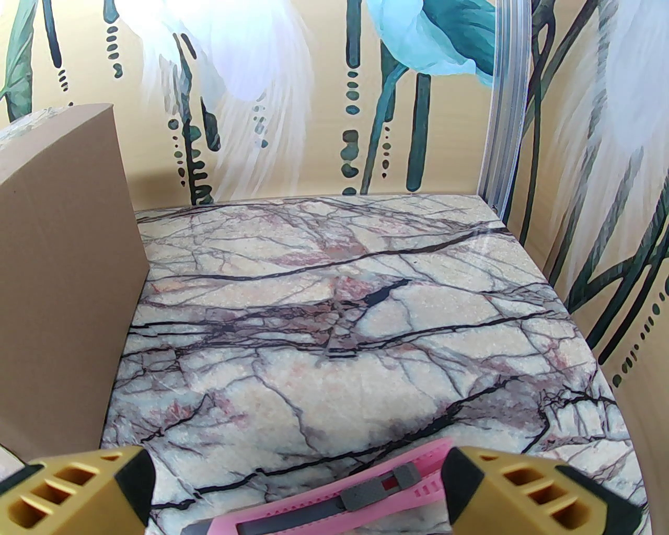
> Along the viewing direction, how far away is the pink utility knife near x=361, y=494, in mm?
146 mm
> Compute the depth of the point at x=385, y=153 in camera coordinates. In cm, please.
42.1 cm
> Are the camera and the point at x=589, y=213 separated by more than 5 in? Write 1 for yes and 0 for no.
1
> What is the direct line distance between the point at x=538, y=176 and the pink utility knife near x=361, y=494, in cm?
40.3 cm
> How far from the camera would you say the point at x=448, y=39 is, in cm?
32.2 cm
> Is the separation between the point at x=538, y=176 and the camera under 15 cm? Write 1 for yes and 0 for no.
0
